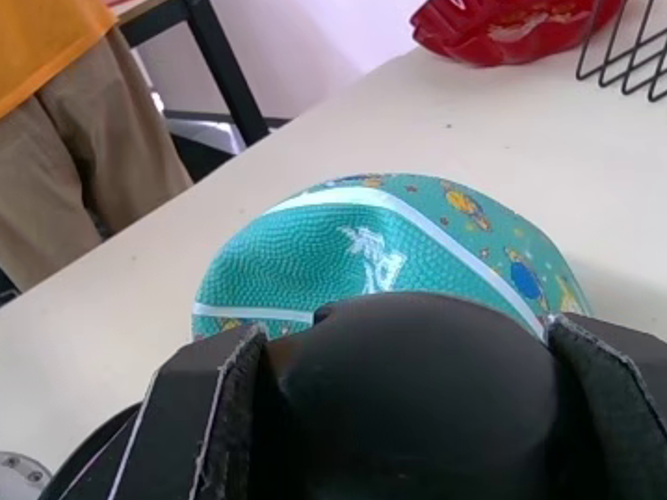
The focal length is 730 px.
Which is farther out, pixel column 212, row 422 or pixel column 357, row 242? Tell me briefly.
Pixel column 357, row 242 is deeper.
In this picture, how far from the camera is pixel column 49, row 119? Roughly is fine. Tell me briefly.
I'd say 44 in.
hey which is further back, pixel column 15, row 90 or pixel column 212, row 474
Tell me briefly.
That's pixel column 15, row 90.
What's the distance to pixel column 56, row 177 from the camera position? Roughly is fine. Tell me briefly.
I'd say 45 in.
